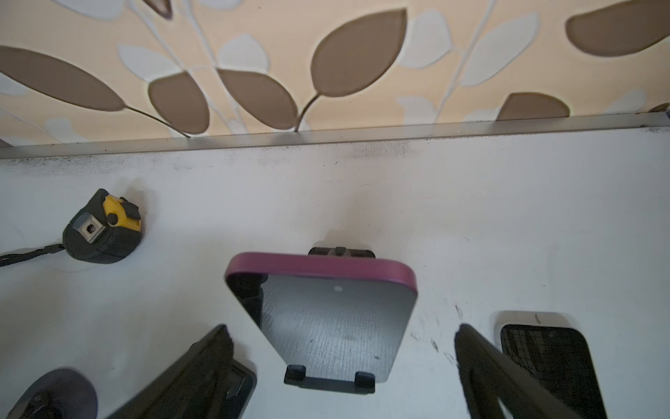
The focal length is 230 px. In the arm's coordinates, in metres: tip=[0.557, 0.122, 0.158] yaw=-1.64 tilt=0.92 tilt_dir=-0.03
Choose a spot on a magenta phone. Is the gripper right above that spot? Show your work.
Magenta phone: at (336, 308)
Where the gripper would land: (342, 335)
Error right in the picture ≈ -0.001 m
Error up in the picture ≈ 0.010 m
Picture right, in the arm's axes = (cos(yaw), sin(yaw)) = (cos(-1.64), sin(-1.64)) = (-0.069, -0.998)
Picture up, in the arm's axes = (-sin(yaw), cos(yaw)) = (0.998, -0.069)
Move = error right * picture right + error up * picture up = -0.001 * (-0.069, -0.998) + 0.010 * (0.998, -0.069) = (0.010, 0.000) m
Target = tip + move = (0.557, 0.122) + (0.010, 0.000) = (0.567, 0.122) m
Length of the move = sqrt(0.010^2 + 0.000^2) = 0.010 m
Lined up (within 0.02 m)? 0.010 < 0.02, so yes
